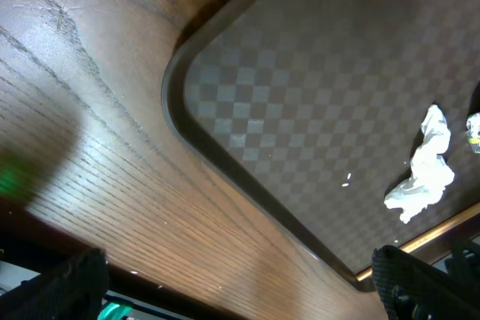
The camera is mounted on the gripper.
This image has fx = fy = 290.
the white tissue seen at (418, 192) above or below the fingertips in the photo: above
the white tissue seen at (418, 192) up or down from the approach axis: down
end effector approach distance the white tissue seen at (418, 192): 17.6 centimeters
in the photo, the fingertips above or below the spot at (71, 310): above
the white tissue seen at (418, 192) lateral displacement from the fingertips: 18.3 centimeters right
